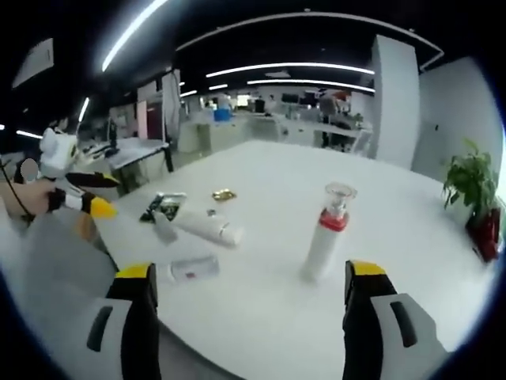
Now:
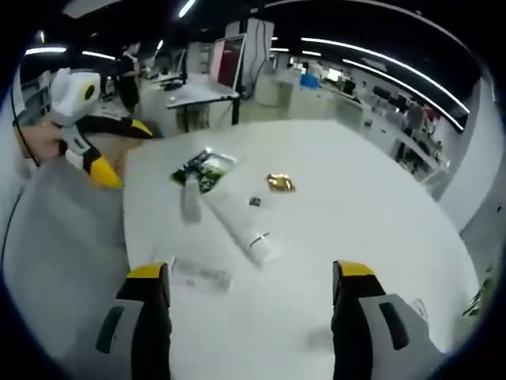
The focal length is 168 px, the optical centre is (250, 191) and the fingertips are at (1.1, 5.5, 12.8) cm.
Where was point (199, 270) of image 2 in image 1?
[192, 260]
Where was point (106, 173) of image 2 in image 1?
[104, 207]
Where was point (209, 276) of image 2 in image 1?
[202, 262]
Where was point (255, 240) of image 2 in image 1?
[221, 231]
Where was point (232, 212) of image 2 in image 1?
[198, 223]
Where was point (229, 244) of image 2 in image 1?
[205, 243]
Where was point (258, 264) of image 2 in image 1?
[232, 245]
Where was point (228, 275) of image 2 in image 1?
[214, 258]
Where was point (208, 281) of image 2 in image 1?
[204, 265]
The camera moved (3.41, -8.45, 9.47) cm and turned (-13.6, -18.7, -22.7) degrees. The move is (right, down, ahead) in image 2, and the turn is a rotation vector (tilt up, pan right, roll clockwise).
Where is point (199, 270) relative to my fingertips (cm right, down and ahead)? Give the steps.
Same point in image 1: (192, 260)
Lens distortion: significant, but it mostly cancels in the depth
Corrected for the turn = (192, 260) rotated by (13.6, 18.7, 22.7) degrees = (237, 200)
Parallax in y = 200 - 270 = -70 px
Pixels from centre = 200 - 191 = 9 px
Depth = (focal length * move down - pixels from centre * move ahead) / parallax = (168 * (-8.45) - 9 * 9.47) / (-70) = (-1419.6 - 85.23) / (-70) = -1504.83 / (-70) = 21.5 cm
Right of the camera: about -7.3 cm
Down from the camera: about 11.4 cm
From the fingertips = (right, down, depth) - fingertips = (-7.3, 11.4, 21.5) - (1.1, 5.5, 12.8) = (-8.4, 5.9, 8.7) cm
Between the fingers? no
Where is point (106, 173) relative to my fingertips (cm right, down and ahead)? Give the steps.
Same point in image 1: (104, 207)
Lens distortion: significant, but it mostly cancels in the depth
Corrected for the turn = (104, 207) rotated by (13.6, 18.7, 22.7) degrees = (188, 129)
Parallax in x = 188 - 106 = 82 px
Pixels from centre = 188 - 250 = -62 px
Depth = (focal length * move right - pixels from centre * move ahead) / parallax = (168 * 3.41 - (-62) * 9.47) / 82 = (572.88 - (-587.14)) / 82 = 1160.02 / 82 = 14.1 cm
Right of the camera: about -16.7 cm
Down from the camera: about -2.0 cm
From the fingertips = (right, down, depth) - fingertips = (-16.7, -2.0, 14.1) - (1.1, 5.5, 12.8) = (-17.8, -7.5, 1.3) cm
Between the fingers? no
